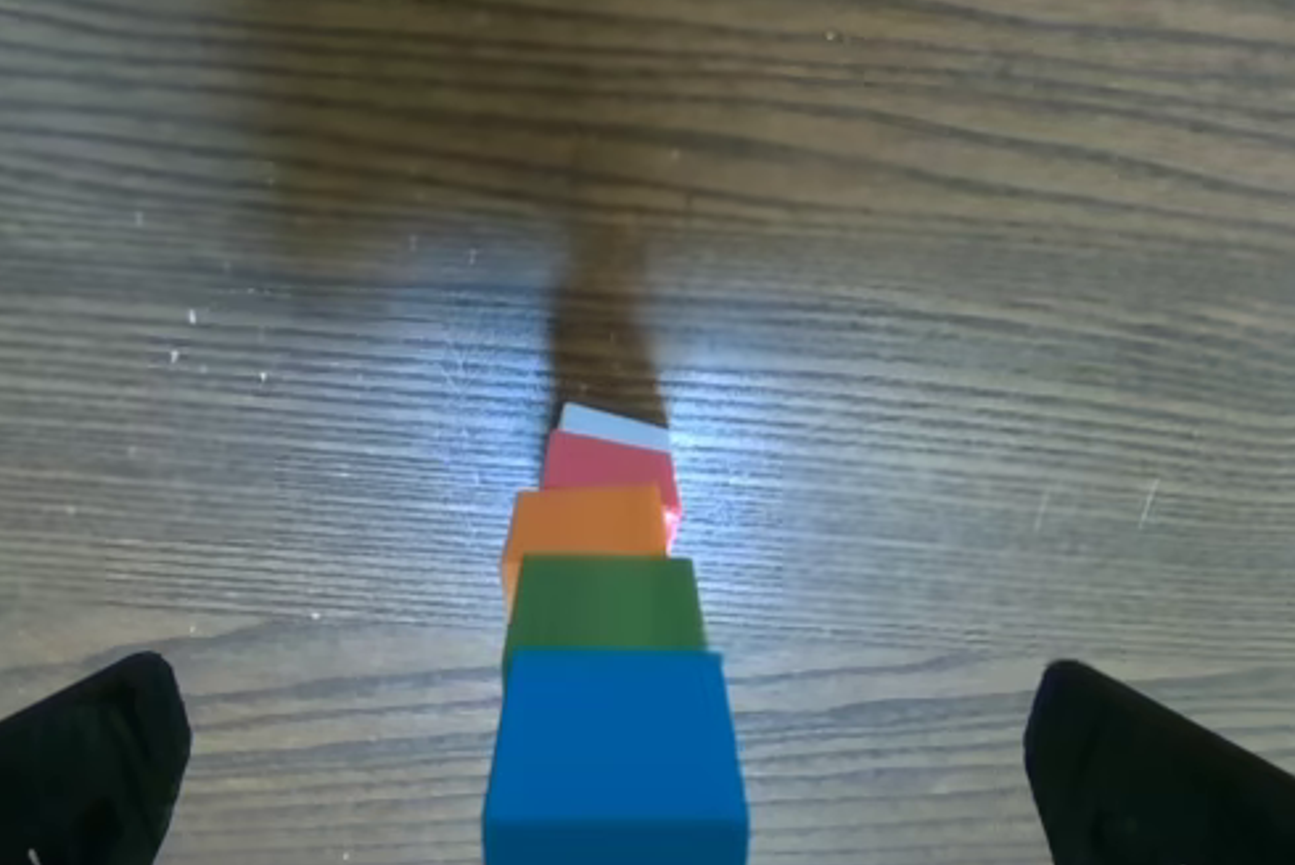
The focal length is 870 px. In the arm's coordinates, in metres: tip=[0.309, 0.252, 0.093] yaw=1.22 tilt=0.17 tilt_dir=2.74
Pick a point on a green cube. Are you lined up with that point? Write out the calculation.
Green cube: pixel (606, 604)
Where the gripper would land: (612, 588)
Offset right in the image ≈ -0.001 m
Offset up in the image ≈ -0.001 m
Image right, in the arm's axes = (cos(yaw), sin(yaw)) = (cos(1.22), sin(1.22)) = (0.344, 0.939)
Image up, in the arm's axes = (-sin(yaw), cos(yaw)) = (-0.939, 0.344)
Move = offset right × image right + offset up × image up = -0.001 × (0.344, 0.939) + (-0.001) × (-0.939, 0.344) = (0.001, -0.001) m
Target = tip + move = (0.309, 0.252) + (0.001, -0.001) = (0.310, 0.251) m
Distance to move = √(0.001² + (-0.001)²) = 0.001 m
Lined up (within 0.02 m)? 0.001 < 0.02, so yes
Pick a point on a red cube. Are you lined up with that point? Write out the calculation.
Red cube: pixel (614, 464)
Where the gripper would land: (612, 588)
Offset right in the image ≈ 0.000 m
Offset up in the image ≈ -0.001 m
Image right, in the arm's axes = (cos(yaw), sin(yaw)) = (cos(1.22), sin(1.22)) = (0.344, 0.939)
Image up, in the arm's axes = (-sin(yaw), cos(yaw)) = (-0.939, 0.344)
Move = offset right × image right + offset up × image up = 0.000 × (0.344, 0.939) + (-0.001) × (-0.939, 0.344) = (0.001, 0.000) m
Target = tip + move = (0.309, 0.252) + (0.001, 0.000) = (0.310, 0.252) m
Distance to move = √(0.001² + 0.000²) = 0.001 m
Lined up (within 0.02 m)? 0.001 < 0.02, so yes
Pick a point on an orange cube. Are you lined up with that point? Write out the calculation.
Orange cube: pixel (593, 522)
Where the gripper would land: (612, 588)
Offset right in the image ≈ -0.003 m
Offset up in the image ≈ 0.000 m
Image right, in the arm's axes = (cos(yaw), sin(yaw)) = (cos(1.22), sin(1.22)) = (0.344, 0.939)
Image up, in the arm's axes = (-sin(yaw), cos(yaw)) = (-0.939, 0.344)
Move = offset right × image right + offset up × image up = -0.003 × (0.344, 0.939) + 0.000 × (-0.939, 0.344) = (-0.001, -0.003) m
Target = tip + move = (0.309, 0.252) + (-0.001, -0.003) = (0.308, 0.249) m
Distance to move = √((-0.001)² + (-0.003)²) = 0.003 m
Lined up (within 0.02 m)? 0.003 < 0.02, so yes
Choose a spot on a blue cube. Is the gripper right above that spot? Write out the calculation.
Blue cube: pixel (614, 757)
Where the gripper would land: (612, 588)
Offset right in the image ≈ 0.001 m
Offset up in the image ≈ -0.008 m
Image right, in the arm's axes = (cos(yaw), sin(yaw)) = (cos(1.22), sin(1.22)) = (0.344, 0.939)
Image up, in the arm's axes = (-sin(yaw), cos(yaw)) = (-0.939, 0.344)
Move = offset right × image right + offset up × image up = 0.001 × (0.344, 0.939) + (-0.008) × (-0.939, 0.344) = (0.008, -0.002) m
Target = tip + move = (0.309, 0.252) + (0.008, -0.002) = (0.317, 0.250) m
Distance to move = √(0.008² + (-0.002)²) = 0.008 m
Lined up (within 0.02 m)? 0.008 < 0.02, so yes
